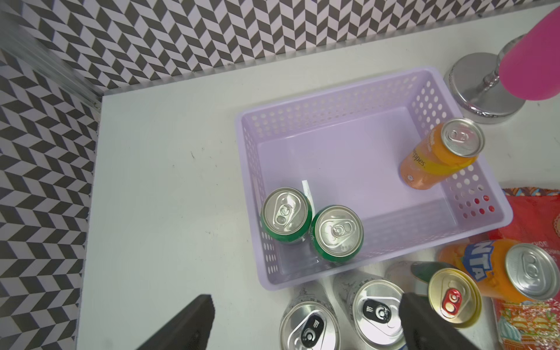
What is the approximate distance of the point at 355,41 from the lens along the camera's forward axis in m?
0.48

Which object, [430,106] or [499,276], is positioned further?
[430,106]

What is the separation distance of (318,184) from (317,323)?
0.22 m

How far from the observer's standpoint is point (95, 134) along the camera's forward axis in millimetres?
446

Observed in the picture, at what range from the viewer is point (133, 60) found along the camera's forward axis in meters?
0.42

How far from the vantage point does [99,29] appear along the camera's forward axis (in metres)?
0.37

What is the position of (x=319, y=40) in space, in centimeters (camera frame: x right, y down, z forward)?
(5.8, -32.2, 46.2)

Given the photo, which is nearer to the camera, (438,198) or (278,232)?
(278,232)

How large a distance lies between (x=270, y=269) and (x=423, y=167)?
260 mm

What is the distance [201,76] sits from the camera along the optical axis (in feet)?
1.52

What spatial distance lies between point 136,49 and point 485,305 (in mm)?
763

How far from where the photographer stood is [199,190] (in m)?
0.37

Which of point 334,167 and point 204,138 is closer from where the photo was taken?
point 334,167

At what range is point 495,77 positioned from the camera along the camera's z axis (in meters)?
0.37

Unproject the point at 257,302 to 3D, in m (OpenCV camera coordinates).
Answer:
(-0.059, 0.173, 0.311)

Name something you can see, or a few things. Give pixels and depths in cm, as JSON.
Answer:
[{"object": "lilac basket", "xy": [333, 101], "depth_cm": 34.1}]

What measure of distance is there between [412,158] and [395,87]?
0.13 metres

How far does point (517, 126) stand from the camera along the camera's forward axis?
0.38 metres
